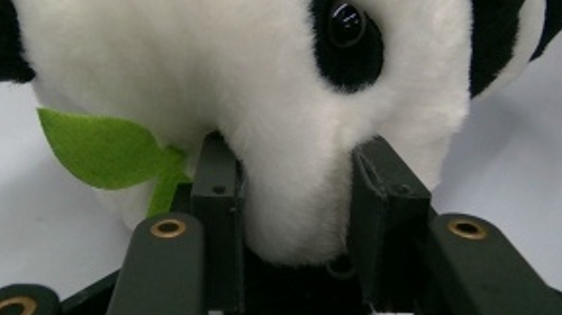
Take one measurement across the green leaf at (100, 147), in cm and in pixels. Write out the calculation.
True size ~ 1.8 cm
Endpoints: (95, 185), (104, 118)
Apparent size = sqrt((104 - 95)**2 + (185 - 118)**2) = 68 px
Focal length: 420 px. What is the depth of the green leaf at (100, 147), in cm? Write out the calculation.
Distance from the camera = focal length * true size / apparent size = 420 * 1.8 / 68 = 11.1 cm
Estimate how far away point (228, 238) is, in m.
0.076
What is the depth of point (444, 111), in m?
0.096
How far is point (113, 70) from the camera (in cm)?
11.1
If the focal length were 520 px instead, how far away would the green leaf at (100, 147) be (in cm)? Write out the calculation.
Distance from the camera = focal length * true size / apparent size = 520 * 1.8 / 68 = 13.8 cm
